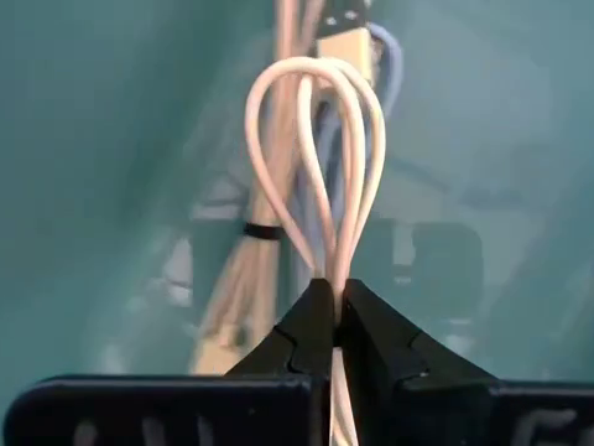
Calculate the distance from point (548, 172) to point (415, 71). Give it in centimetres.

~6.1 cm

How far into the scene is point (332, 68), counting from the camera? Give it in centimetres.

Its depth is about 10.1 cm.

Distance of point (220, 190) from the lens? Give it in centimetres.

14.4 cm.

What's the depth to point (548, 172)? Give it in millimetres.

It's about 144 mm away.

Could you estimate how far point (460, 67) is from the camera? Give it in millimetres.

Close to 141 mm.

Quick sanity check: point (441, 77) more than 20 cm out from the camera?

no

